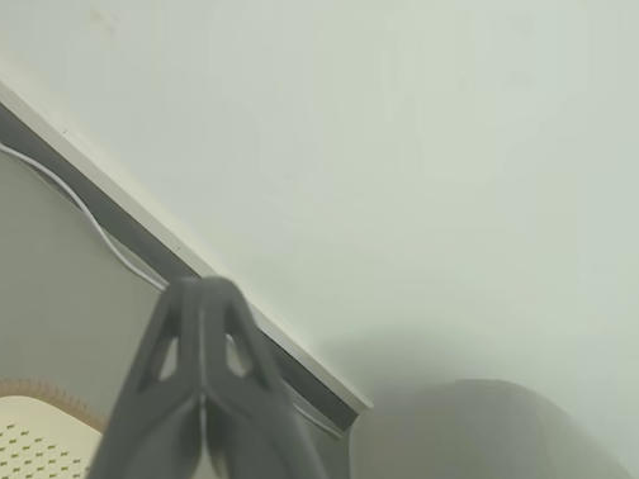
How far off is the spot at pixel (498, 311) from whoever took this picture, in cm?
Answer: Approx. 90.3 cm.
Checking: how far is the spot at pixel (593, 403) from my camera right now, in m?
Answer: Approx. 1.006 m.
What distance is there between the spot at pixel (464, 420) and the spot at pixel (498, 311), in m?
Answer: Approx. 0.200 m.
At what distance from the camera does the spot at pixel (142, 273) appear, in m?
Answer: Approx. 0.845 m.
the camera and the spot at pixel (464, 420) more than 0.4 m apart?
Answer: Yes.
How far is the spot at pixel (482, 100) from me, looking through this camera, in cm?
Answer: Approx. 71.5 cm.
